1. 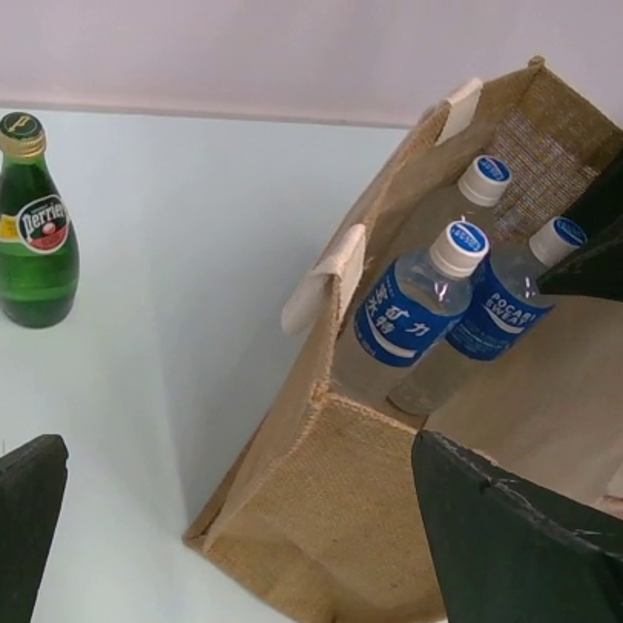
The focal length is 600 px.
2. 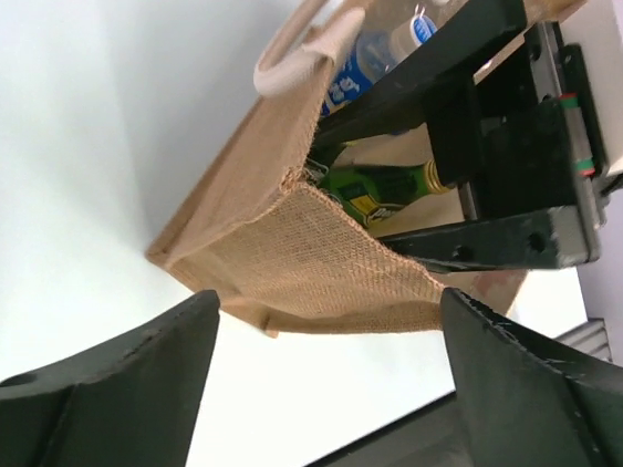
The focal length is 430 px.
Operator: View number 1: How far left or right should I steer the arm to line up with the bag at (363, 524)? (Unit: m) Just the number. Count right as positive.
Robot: 0.062
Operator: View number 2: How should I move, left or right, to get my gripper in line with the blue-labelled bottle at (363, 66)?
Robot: right
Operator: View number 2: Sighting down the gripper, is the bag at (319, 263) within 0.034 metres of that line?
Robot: No.
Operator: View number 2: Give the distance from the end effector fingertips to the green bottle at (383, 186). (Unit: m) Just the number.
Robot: 0.227
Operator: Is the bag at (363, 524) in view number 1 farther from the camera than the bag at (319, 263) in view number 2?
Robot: Yes.
